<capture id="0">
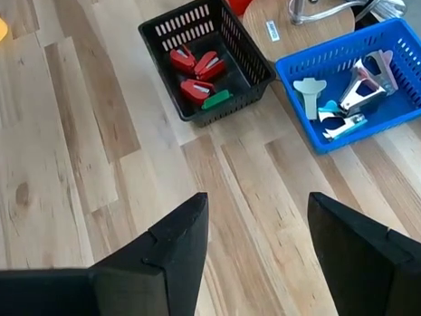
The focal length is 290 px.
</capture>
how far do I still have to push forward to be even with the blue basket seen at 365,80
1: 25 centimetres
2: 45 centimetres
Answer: 1
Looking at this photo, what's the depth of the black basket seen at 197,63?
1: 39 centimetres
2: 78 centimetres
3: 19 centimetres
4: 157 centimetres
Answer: 1
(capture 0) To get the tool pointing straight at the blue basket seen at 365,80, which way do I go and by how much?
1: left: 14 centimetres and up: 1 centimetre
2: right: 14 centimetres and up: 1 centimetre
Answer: 2
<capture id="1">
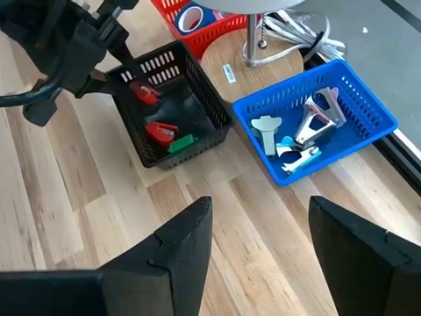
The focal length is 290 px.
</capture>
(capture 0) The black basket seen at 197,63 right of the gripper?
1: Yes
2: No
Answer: 2
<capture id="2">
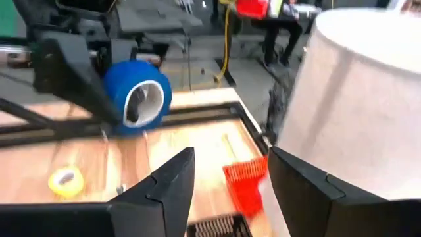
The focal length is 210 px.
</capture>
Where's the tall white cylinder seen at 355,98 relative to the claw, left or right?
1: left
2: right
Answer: 2
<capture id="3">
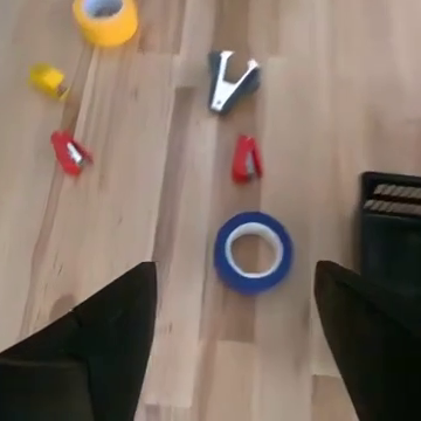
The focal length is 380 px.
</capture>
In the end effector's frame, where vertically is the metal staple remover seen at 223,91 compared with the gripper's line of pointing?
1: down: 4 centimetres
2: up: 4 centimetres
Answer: 2
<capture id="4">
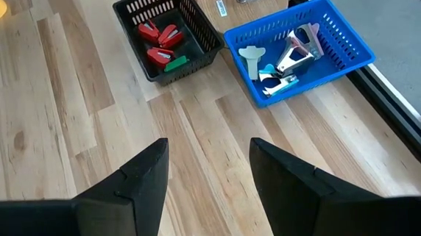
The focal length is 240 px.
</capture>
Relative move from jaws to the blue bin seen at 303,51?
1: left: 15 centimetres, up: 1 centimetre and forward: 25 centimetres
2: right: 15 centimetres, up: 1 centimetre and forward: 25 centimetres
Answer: 2
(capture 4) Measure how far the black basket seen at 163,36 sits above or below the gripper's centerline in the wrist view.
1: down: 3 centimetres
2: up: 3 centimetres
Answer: 2
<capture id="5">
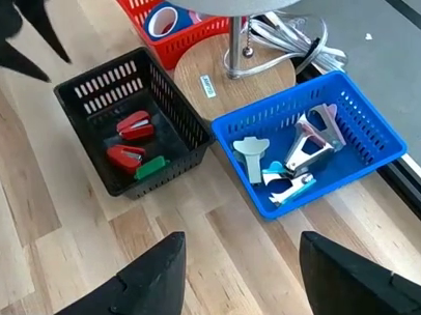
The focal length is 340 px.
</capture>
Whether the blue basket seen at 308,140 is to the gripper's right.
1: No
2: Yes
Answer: 2
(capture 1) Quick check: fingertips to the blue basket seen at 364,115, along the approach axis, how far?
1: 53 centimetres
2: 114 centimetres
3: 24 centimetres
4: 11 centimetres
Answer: 3
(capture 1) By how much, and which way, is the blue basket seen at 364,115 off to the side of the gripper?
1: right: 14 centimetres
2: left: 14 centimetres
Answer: 1
